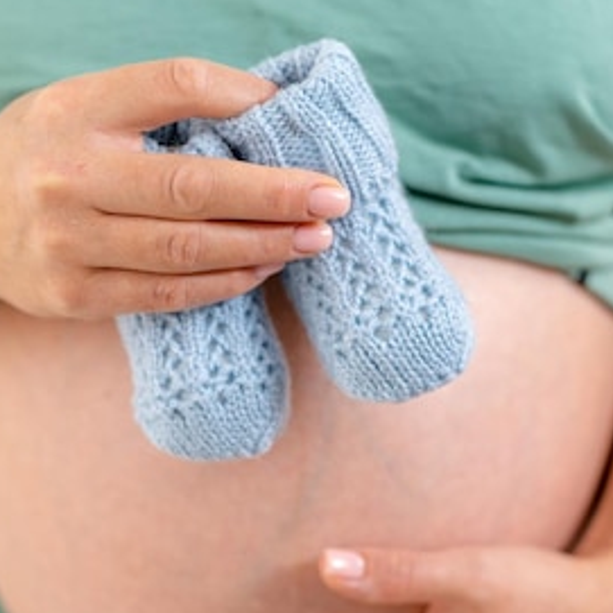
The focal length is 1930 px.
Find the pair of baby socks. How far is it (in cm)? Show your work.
Position in the image: (331, 290)
Endpoints: (231, 458), (372, 91)
Size in the image = √((372 - 231)² + (458 - 91)²) = 393 px
Real size ≈ 14.5 cm
Depth = focal length · real size / size in the image = 1930 · 14.5 / 393 = 71.2 cm
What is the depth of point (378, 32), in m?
0.769
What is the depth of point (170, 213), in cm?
67.7
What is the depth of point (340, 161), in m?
0.691
